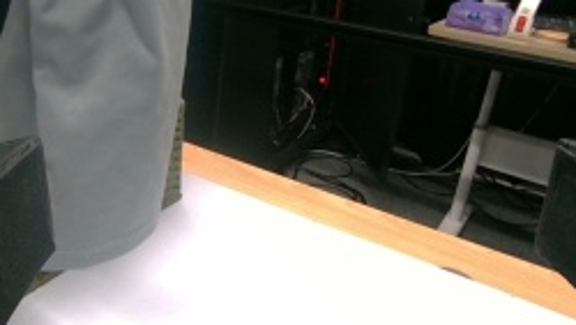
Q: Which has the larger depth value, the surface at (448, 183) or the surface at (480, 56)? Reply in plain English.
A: The surface at (448, 183) sits farther back.
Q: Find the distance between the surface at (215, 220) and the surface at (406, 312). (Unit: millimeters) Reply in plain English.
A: I'd say 213 millimeters.
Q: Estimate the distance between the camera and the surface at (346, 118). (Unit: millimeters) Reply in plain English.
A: Looks like 2349 millimeters.
